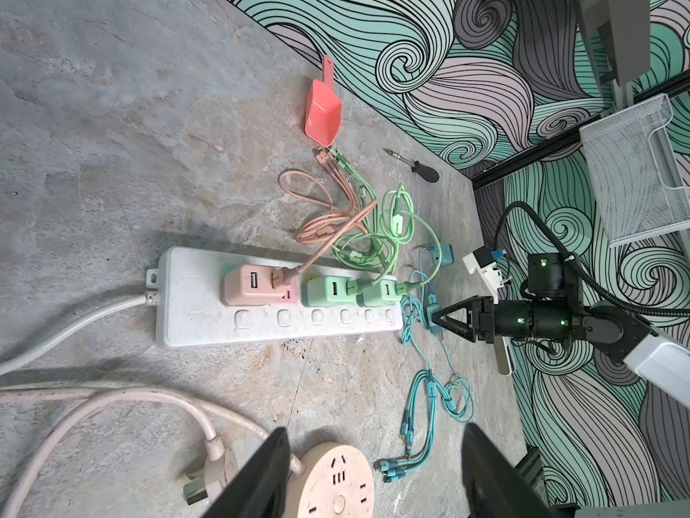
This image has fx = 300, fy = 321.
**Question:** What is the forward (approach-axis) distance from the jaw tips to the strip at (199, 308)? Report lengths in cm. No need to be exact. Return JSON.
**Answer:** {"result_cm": 15}

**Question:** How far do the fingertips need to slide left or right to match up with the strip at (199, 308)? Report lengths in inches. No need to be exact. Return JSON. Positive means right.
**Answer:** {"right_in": -6}

